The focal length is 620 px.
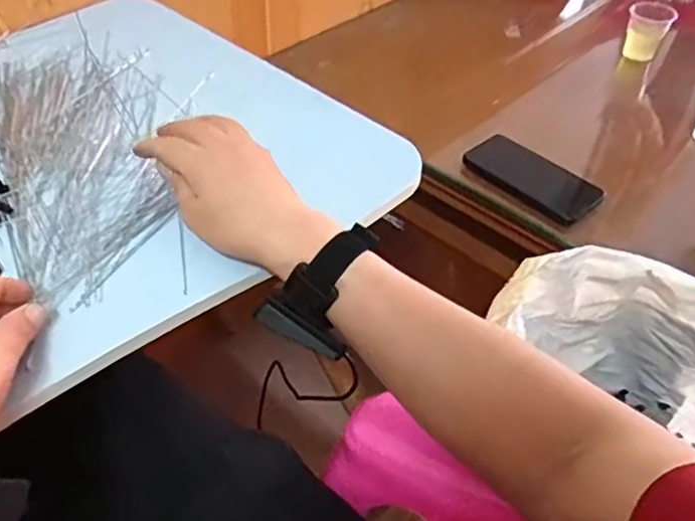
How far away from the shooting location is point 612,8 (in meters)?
1.429

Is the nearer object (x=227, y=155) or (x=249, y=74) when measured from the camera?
(x=227, y=155)

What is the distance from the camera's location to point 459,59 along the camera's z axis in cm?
121.5

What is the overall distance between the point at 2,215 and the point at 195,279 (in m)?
0.176

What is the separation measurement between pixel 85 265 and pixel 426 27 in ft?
3.092

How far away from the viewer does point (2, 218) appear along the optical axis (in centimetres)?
47.7

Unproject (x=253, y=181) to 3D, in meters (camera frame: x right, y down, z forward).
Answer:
(-0.065, -0.055, 0.432)

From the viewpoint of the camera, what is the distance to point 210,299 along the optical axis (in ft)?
1.428

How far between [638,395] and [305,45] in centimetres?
67.9

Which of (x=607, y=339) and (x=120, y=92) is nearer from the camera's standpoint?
(x=120, y=92)

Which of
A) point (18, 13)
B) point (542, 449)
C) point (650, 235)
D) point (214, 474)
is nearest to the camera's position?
point (542, 449)

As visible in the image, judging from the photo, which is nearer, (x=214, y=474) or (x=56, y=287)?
(x=56, y=287)

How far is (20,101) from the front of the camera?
591mm

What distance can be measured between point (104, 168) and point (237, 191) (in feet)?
0.547

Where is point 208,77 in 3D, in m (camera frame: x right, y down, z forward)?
(-0.140, -0.184, 0.623)

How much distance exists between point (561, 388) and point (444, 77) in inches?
38.06

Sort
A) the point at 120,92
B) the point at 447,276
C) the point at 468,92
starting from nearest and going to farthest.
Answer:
the point at 120,92 → the point at 447,276 → the point at 468,92

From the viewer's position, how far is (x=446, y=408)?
0.399 meters

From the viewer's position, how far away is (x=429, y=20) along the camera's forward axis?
47.08 inches

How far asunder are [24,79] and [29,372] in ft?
1.214

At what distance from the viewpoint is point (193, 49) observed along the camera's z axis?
0.670m

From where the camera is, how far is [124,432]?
1.555 ft

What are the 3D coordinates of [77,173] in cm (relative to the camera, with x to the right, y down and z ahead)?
(-22.9, -7.4, 51.9)
